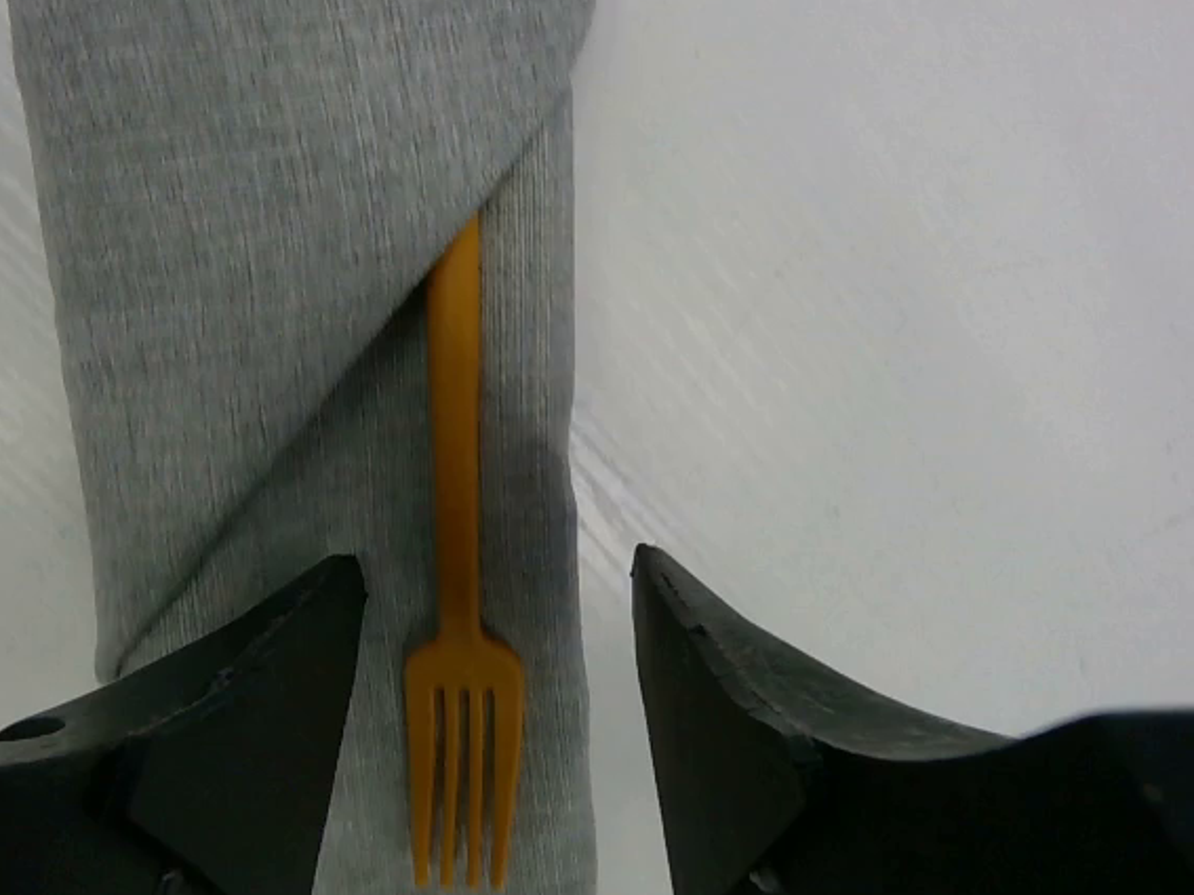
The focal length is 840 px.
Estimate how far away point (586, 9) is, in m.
0.132
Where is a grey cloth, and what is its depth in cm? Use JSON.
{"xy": [270, 129], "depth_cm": 11.7}
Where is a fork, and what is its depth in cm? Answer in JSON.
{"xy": [462, 666], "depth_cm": 15.3}
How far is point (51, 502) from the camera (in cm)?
14.8
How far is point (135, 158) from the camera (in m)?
0.116
